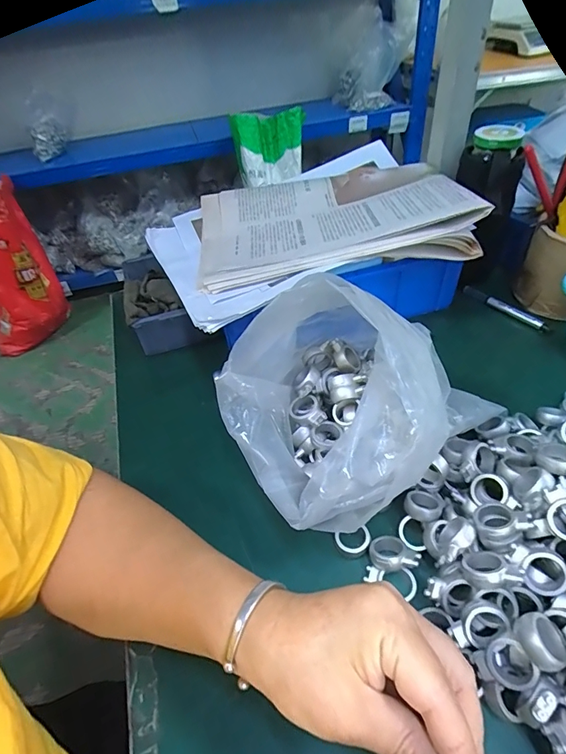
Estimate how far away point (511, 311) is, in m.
0.481
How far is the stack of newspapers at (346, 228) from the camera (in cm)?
45.9
